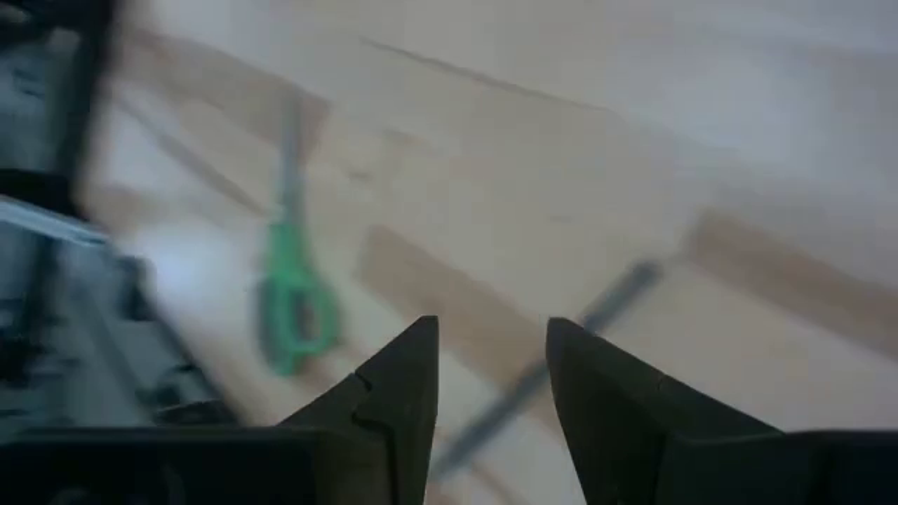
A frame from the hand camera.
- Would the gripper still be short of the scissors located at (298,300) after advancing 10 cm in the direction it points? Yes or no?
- Yes.
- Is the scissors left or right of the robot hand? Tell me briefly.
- Left, no doubt.
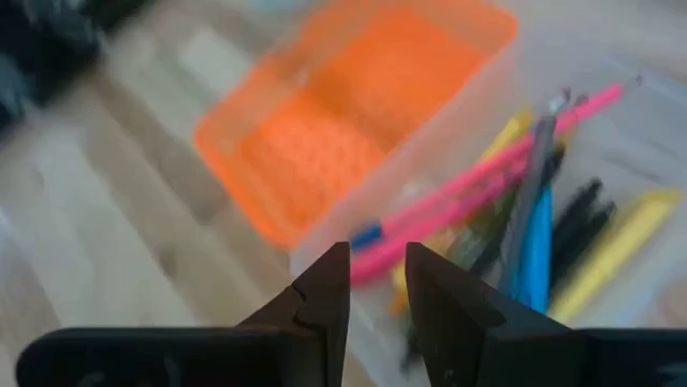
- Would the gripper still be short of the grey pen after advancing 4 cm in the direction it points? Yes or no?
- Yes.
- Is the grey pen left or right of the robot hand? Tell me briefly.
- Right, no doubt.
